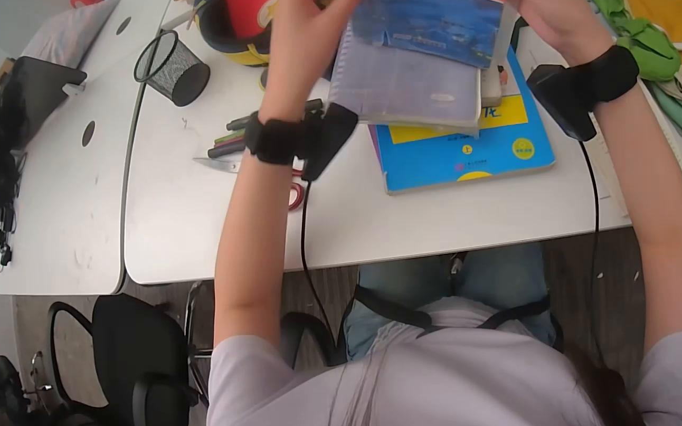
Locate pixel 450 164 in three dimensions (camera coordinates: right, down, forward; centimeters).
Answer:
(10.9, -5.0, 31.2)

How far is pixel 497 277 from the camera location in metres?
0.48

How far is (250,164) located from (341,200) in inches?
4.91

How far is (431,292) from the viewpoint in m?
0.52

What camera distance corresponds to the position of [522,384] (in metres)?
0.17

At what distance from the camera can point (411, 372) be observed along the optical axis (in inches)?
8.49

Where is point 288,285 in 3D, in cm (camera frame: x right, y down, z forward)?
(-17.9, 23.6, 106.0)

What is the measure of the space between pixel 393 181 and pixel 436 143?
6.0 cm

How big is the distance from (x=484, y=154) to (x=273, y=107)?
20.9cm

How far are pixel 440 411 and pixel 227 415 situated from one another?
159 mm

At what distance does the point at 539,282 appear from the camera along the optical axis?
1.486 ft

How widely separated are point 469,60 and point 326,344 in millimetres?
510

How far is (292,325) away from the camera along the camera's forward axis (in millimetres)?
484

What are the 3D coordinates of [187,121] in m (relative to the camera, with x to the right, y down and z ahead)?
(-0.240, -0.141, 0.447)

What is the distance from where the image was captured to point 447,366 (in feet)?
0.70

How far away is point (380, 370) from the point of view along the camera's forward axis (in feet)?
0.75

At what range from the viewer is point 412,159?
324mm
